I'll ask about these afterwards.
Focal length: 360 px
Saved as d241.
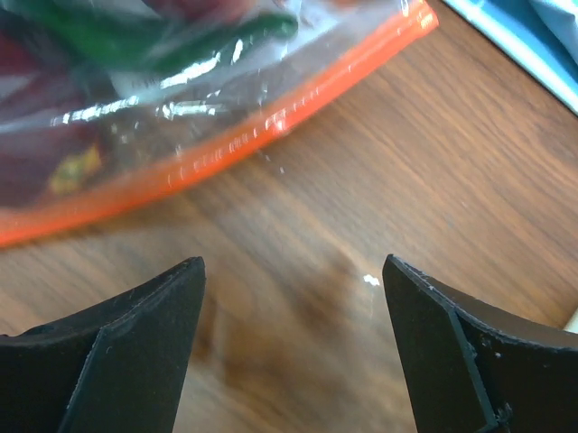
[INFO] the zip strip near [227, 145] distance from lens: 0.17 metres
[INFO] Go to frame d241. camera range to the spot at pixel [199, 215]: 0.18 metres
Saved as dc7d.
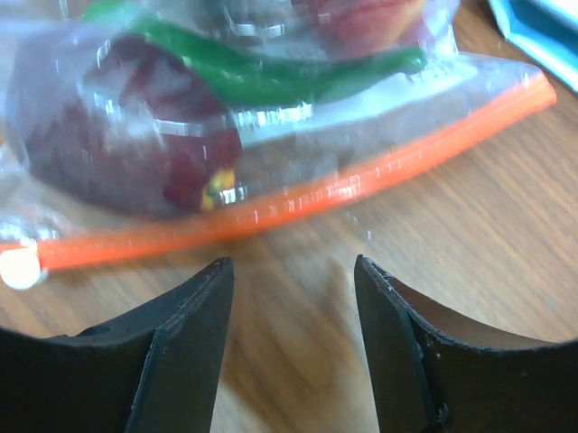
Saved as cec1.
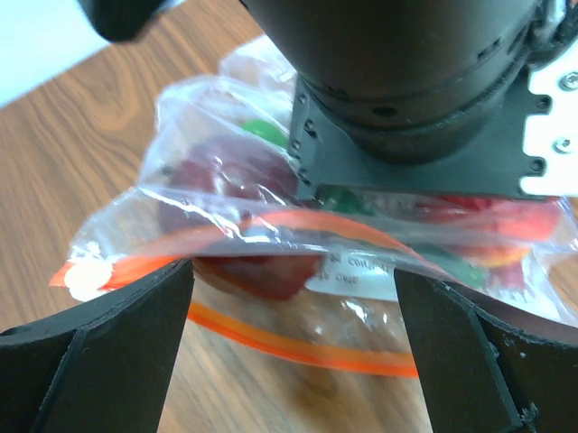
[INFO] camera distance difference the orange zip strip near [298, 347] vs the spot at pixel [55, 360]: 0.13 metres
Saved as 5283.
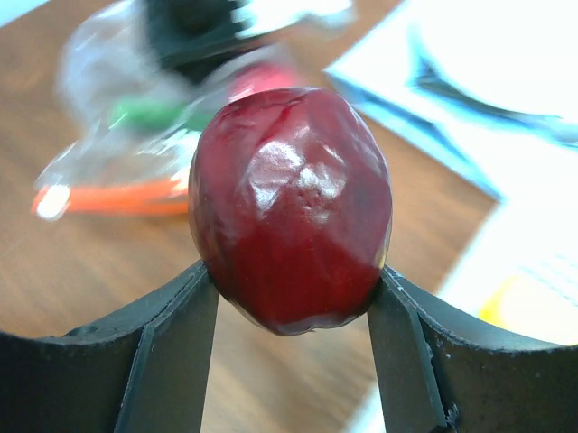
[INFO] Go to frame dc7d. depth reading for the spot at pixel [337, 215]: 0.18 metres
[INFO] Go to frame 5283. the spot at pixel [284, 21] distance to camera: 0.27 metres
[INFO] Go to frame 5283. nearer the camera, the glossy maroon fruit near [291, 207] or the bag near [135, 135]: The glossy maroon fruit
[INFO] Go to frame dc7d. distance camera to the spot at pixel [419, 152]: 0.16 metres
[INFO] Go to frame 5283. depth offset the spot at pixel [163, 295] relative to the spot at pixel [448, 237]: -0.23 metres
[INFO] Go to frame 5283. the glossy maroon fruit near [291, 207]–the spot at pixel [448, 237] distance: 0.27 metres
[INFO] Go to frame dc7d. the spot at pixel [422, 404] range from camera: 0.07 metres
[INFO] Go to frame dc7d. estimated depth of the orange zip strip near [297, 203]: 0.17 metres
